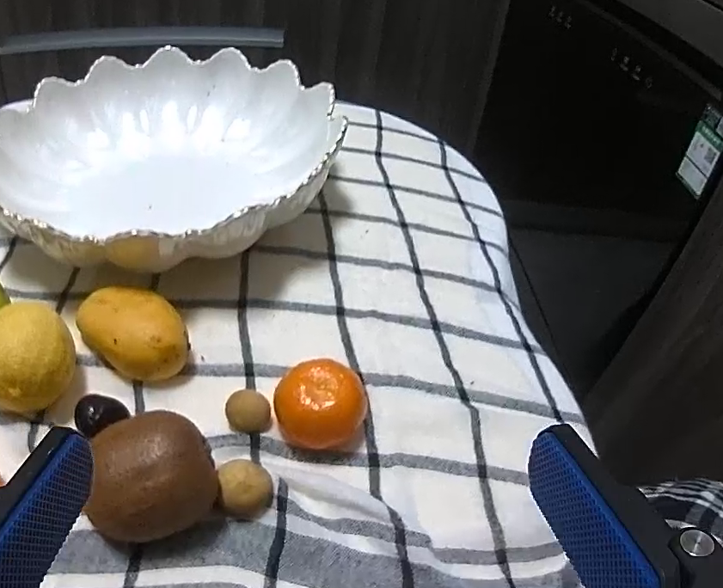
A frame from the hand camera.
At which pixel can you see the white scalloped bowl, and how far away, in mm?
(27, 139), 364 mm
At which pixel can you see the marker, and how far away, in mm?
This photo doesn't show any marker.
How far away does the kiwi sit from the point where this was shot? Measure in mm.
It's 188 mm away.
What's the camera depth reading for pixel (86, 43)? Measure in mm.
About 819 mm.
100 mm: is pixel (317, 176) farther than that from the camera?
Yes.
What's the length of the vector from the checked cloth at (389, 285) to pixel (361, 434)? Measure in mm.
Roughly 119 mm.
